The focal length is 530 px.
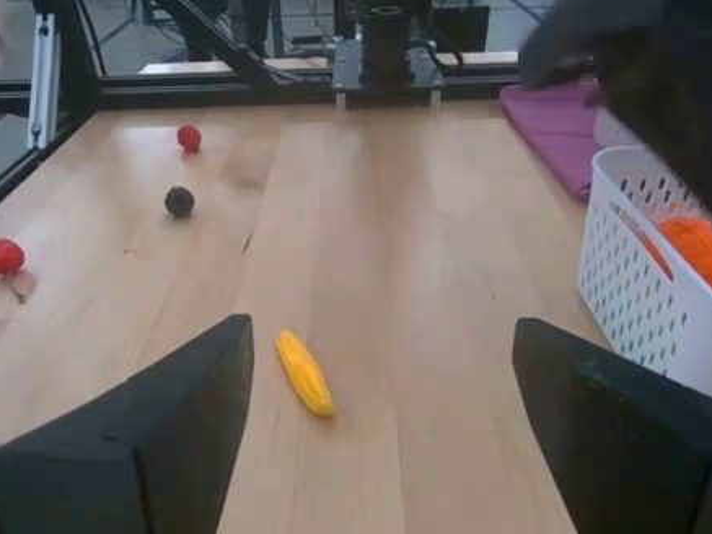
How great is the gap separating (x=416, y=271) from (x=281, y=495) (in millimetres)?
181

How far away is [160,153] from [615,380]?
527 mm

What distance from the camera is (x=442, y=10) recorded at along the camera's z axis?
2.240 m

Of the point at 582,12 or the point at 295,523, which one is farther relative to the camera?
the point at 295,523

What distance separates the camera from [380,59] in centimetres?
60.0

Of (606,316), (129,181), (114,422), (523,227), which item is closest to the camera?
(114,422)

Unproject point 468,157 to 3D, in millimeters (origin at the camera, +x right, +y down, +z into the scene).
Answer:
(106, -105, 506)

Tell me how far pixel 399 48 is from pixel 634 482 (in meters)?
0.589

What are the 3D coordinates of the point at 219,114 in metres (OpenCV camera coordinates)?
(-0.163, -0.182, 0.618)

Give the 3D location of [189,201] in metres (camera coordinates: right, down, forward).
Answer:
(-0.136, -0.054, 0.424)

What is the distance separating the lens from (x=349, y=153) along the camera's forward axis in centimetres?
51.9

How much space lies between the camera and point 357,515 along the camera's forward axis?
0.742ft

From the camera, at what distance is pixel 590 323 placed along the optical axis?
32.1 centimetres

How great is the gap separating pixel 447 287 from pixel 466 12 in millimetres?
2257

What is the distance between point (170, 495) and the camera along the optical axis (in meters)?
0.068

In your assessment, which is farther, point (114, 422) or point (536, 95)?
point (536, 95)

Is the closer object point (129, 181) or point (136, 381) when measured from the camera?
point (136, 381)

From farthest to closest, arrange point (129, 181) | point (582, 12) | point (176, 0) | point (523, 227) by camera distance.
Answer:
point (176, 0), point (129, 181), point (523, 227), point (582, 12)

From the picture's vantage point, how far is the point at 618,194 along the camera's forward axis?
266 millimetres

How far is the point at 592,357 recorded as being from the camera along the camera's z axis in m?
0.089

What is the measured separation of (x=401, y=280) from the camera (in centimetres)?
35.7

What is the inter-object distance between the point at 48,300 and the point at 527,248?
1.096 feet
